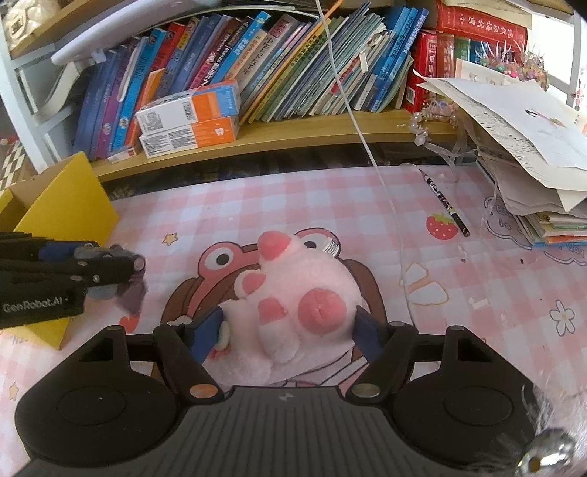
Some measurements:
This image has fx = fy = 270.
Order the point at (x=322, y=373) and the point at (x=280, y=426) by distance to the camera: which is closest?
the point at (x=280, y=426)

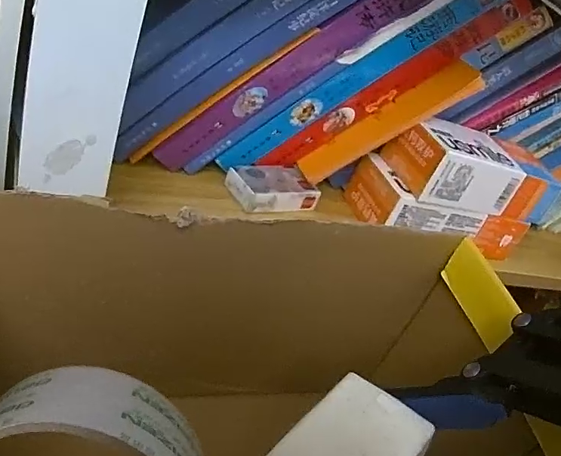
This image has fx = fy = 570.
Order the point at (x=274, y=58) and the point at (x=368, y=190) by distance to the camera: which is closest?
the point at (x=274, y=58)

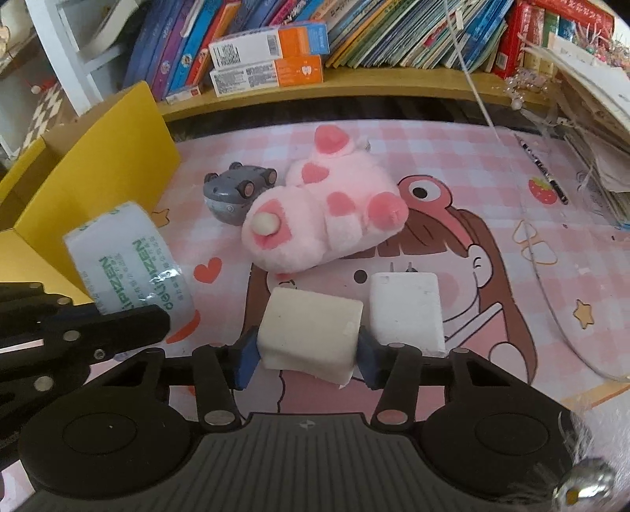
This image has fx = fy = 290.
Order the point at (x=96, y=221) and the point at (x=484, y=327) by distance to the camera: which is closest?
the point at (x=96, y=221)

